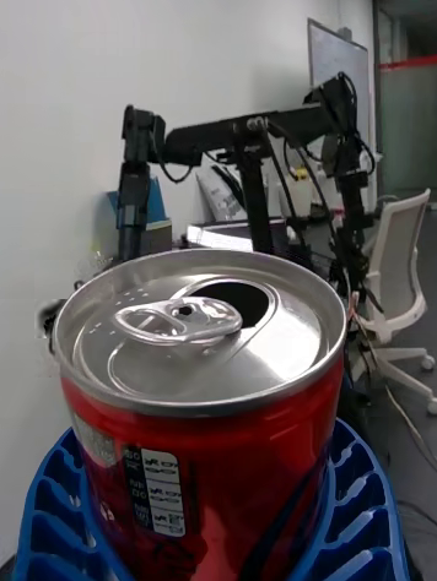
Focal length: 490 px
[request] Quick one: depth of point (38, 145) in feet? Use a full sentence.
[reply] Point (38, 145) sits 4.9 feet from the camera.
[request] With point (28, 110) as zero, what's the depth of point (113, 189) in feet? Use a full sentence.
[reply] The camera's distance to point (113, 189) is greater than its distance to point (28, 110) by 1.2 feet.
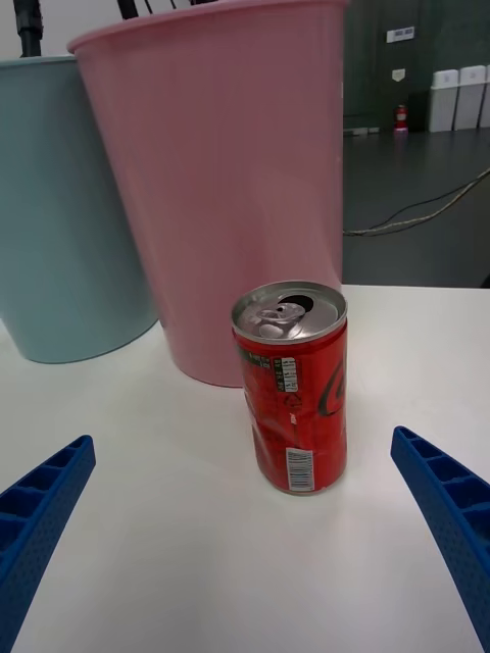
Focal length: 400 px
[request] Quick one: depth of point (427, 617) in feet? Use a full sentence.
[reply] Point (427, 617) sits 0.5 feet from the camera.
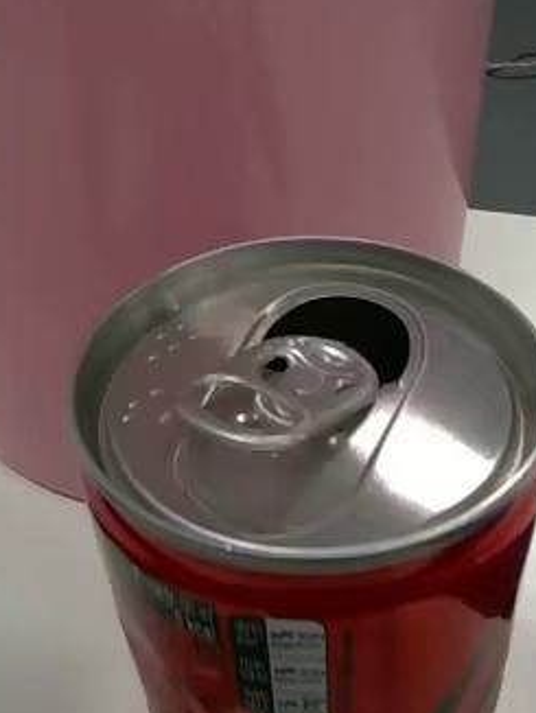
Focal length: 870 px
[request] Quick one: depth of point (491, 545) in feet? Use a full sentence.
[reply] Point (491, 545) sits 0.3 feet from the camera.
